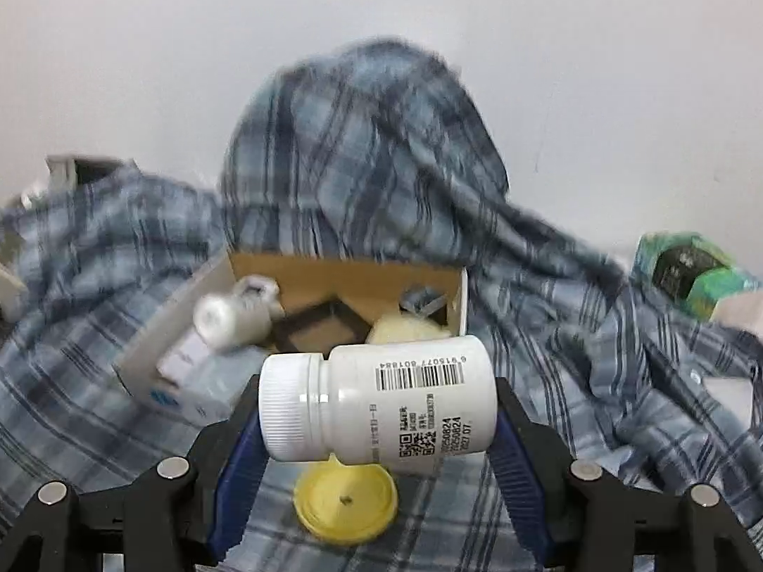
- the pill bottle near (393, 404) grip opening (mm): 30
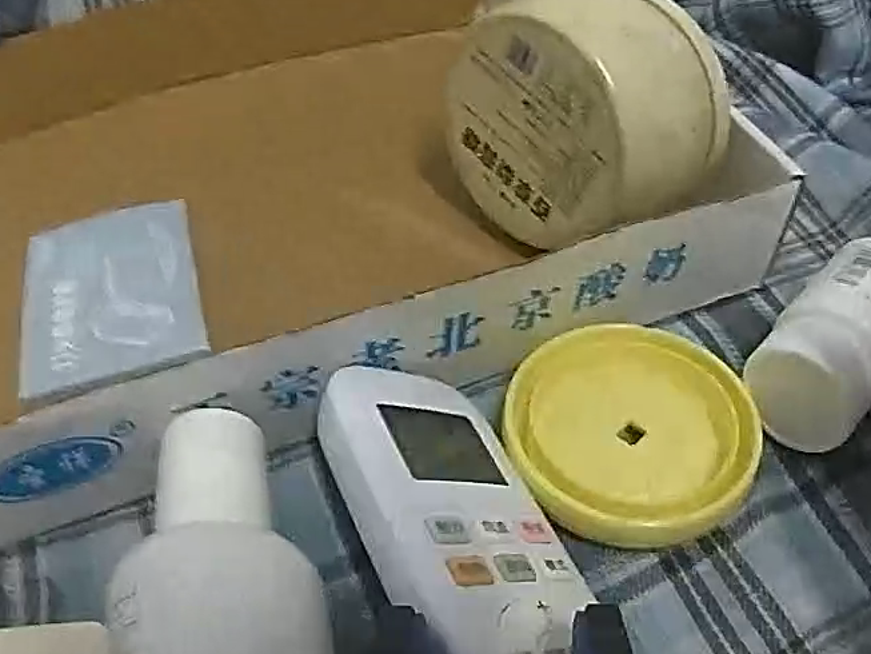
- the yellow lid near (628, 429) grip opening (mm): 56
